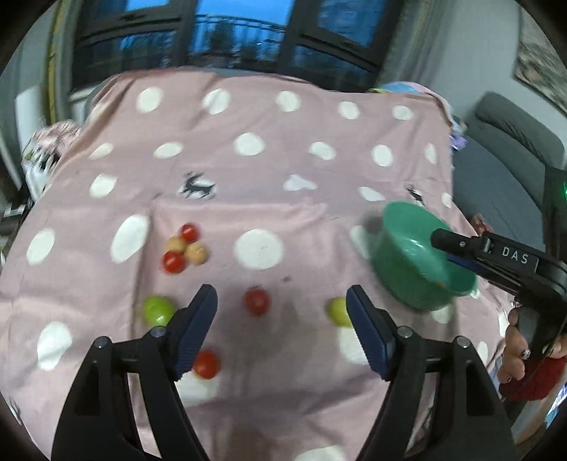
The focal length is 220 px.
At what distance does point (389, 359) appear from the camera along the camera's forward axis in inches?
2.48

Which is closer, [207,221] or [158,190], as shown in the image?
[207,221]

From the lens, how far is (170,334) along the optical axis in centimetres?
7.0

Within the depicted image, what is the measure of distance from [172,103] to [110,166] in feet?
0.760

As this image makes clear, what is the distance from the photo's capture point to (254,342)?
8.18 inches

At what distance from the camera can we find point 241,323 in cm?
22.1

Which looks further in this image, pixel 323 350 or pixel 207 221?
pixel 207 221

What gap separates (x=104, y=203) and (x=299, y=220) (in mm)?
340

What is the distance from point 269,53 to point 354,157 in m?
0.930

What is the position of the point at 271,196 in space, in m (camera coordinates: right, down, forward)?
(-0.023, -0.063, 0.380)

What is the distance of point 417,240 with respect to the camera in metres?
0.382

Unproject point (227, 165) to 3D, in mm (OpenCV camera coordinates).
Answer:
(-122, -144, 442)

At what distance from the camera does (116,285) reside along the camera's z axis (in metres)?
0.189

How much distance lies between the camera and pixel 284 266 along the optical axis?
0.293 metres

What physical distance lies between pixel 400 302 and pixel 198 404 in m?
0.292

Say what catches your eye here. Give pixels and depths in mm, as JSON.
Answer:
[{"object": "red cherry tomato", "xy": [256, 301], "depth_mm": 223}]

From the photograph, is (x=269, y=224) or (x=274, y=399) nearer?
(x=274, y=399)

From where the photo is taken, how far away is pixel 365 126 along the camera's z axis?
1.941ft
